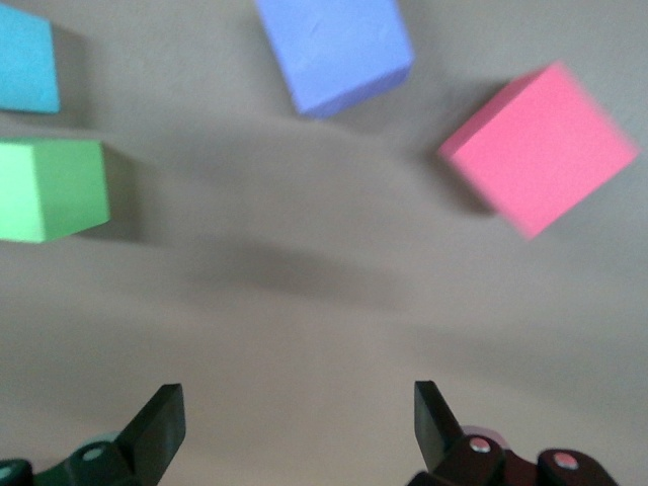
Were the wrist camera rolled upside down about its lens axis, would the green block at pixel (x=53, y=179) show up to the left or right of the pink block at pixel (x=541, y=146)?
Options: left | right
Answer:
right
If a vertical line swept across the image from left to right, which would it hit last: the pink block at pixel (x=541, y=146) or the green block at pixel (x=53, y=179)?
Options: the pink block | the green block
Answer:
the pink block
